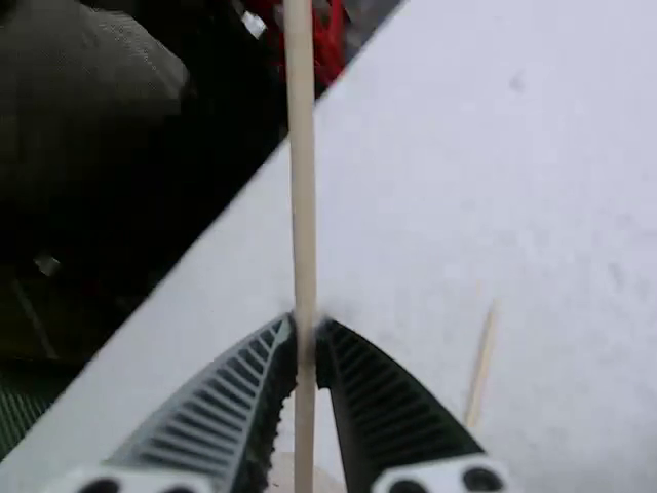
Roughly how far is pixel (x=264, y=234) from pixel (x=527, y=456) in the actual scene, in centimetres? Roughly is fine. Format: JSON
Answer: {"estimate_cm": 26}
what is distance of pixel (x=457, y=122) to the camera
Answer in centimetres. Roughly is fine. Format: JSON
Answer: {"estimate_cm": 41}
Check: pixel (x=264, y=234) nearer than 60 cm to camera? Format: JSON
Answer: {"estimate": true}
Which object lies further away from the lens, pixel (x=394, y=200) or pixel (x=513, y=349)? Format: JSON
Answer: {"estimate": "pixel (x=394, y=200)"}
